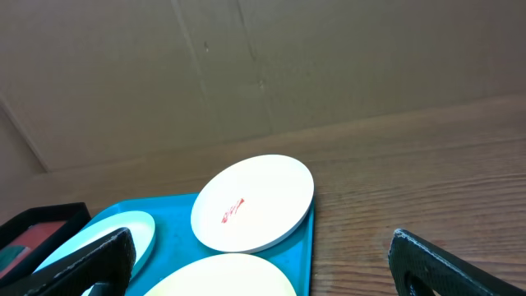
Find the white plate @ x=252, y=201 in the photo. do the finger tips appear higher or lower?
Lower
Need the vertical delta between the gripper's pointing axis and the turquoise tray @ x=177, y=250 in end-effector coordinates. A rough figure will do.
Down 218 millimetres
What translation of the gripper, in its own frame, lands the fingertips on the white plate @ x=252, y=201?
Left 14 millimetres, down 175 millimetres, forward 266 millimetres
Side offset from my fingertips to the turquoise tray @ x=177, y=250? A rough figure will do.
Left 118 millimetres
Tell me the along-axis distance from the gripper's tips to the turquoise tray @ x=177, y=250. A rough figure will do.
209 millimetres
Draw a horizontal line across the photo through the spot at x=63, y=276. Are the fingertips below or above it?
Above
